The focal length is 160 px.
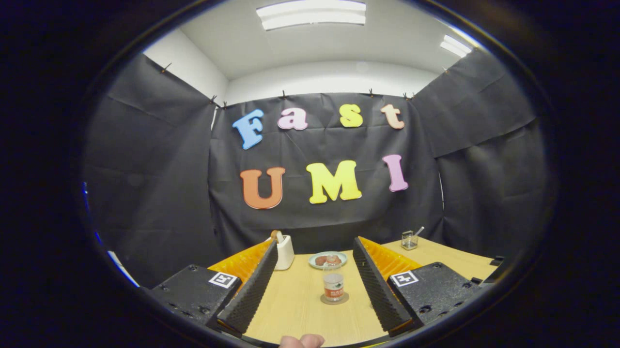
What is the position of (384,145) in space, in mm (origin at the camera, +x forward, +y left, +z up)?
(704, -338, 196)

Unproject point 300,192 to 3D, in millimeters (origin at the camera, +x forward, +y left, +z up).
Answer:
(687, 66, -59)

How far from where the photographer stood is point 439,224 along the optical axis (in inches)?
27.08

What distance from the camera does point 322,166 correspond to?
68.8 centimetres

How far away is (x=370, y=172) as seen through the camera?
0.703m

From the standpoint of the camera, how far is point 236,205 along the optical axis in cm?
67.6

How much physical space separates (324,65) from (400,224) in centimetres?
110.9

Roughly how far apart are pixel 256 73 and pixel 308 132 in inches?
23.63

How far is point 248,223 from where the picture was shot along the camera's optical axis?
26.20 inches

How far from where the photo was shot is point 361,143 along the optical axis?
0.703 metres

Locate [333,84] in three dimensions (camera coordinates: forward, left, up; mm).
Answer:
(704, -96, 596)

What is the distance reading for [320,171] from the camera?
687mm

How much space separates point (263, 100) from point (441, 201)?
1163 millimetres

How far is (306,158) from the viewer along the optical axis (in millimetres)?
693

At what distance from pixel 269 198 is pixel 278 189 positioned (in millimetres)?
64

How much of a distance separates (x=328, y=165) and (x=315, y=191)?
0.462 feet

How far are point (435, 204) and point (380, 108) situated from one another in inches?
26.62

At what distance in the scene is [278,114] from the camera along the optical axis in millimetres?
698
